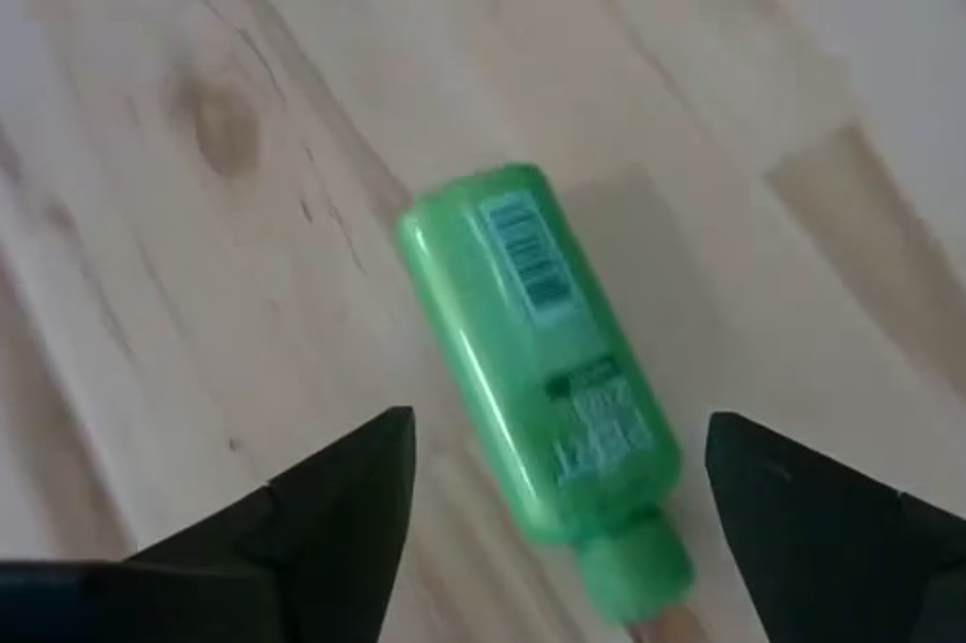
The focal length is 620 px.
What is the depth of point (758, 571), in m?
0.088
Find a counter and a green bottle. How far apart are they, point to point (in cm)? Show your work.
Counter: pixel (890, 263), depth ≈ 15.6 cm
Green bottle: pixel (540, 356), depth ≈ 12.3 cm
Offset across the image ≈ 9.4 cm
Depth offset = 15.6 − 12.3 = 3.3 cm
Distance = √(offset across the image² + depth offset²) = √(9.4² + 3.3²) = 10.0 cm
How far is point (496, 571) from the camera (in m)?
0.139
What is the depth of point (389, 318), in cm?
15.2
